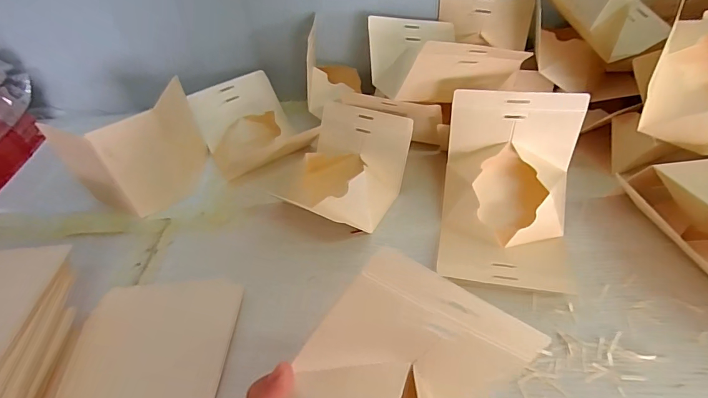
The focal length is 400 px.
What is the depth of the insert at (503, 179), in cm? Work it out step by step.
Endpoints: (512, 92), (512, 287)
Real size ≈ 19.1 cm
Size in pixels = 287 − 92 = 195 px
Depth = focal length × real size ÷ size in pixels = 400 × 19.1 ÷ 195 = 39.2 cm
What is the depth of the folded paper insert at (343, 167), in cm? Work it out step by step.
Endpoints: (373, 109), (327, 219)
Real size ≈ 14.5 cm
Size in pixels = √((373 − 327)² + (219 − 109)²) = 119 px
Depth = focal length × real size ÷ size in pixels = 400 × 14.5 ÷ 119 = 48.7 cm
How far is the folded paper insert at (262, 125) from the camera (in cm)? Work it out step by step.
Endpoints: (219, 171), (319, 127)
Real size ≈ 15.8 cm
Size in pixels = √((319 − 219)² + (171 − 127)²) = 109 px
Depth = focal length × real size ÷ size in pixels = 400 × 15.8 ÷ 109 = 58.0 cm
